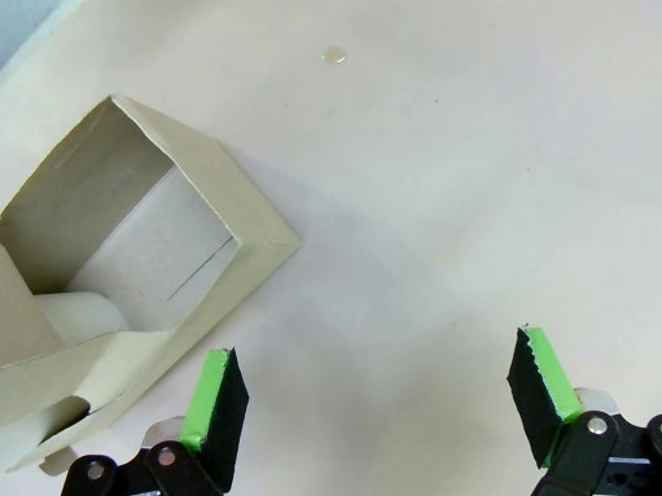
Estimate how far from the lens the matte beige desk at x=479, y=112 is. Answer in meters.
The camera is 0.229 meters from the matte beige desk at x=479, y=112.
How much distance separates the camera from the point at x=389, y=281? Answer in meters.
I'd say 0.236 meters.
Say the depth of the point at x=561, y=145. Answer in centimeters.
Estimated at 22.0 centimeters.
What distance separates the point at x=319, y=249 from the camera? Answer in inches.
Its depth is about 9.6 inches.
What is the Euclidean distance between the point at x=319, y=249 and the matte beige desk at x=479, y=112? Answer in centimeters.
Around 11.0 centimeters.
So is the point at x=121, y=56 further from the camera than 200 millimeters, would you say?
Yes
